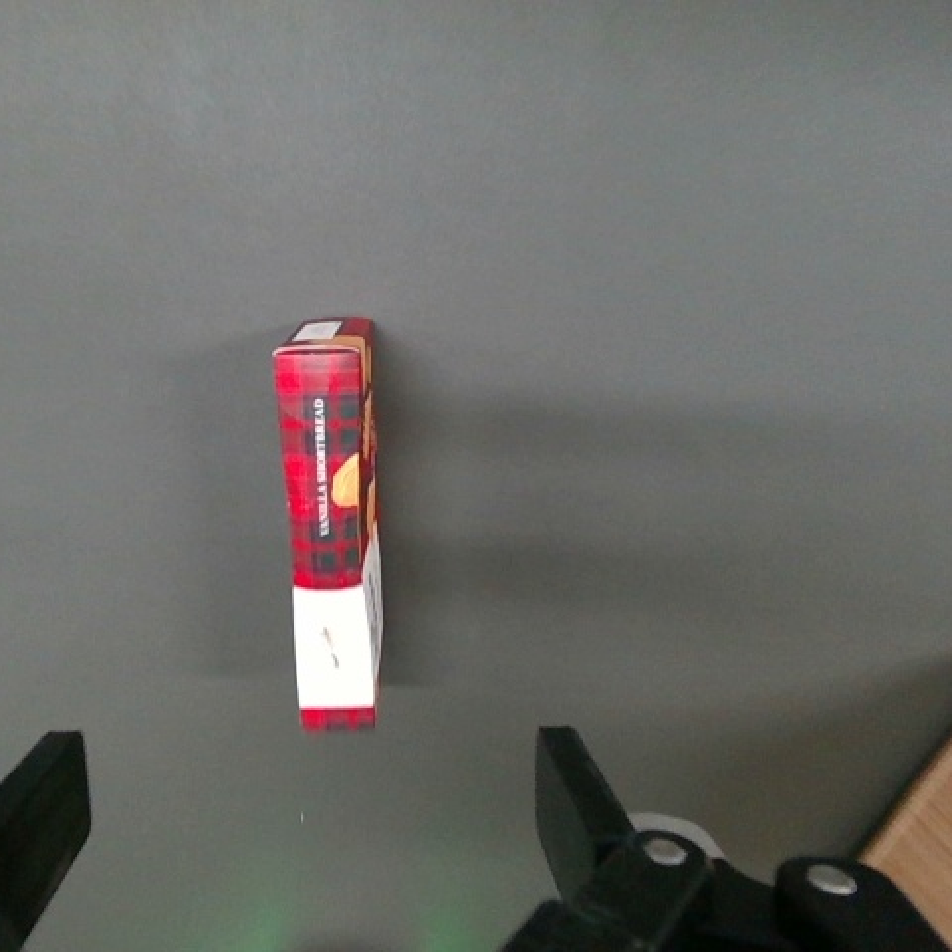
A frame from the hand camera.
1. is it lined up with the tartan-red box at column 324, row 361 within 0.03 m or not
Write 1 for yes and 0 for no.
0
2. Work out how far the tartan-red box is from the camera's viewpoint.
It's 0.337 m away.
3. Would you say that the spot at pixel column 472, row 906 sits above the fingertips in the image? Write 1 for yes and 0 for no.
0.
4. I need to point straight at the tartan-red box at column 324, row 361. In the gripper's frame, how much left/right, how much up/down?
Go 0.004 m left and 0.077 m up.
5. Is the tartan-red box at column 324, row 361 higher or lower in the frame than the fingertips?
The tartan-red box at column 324, row 361 is higher in the frame.
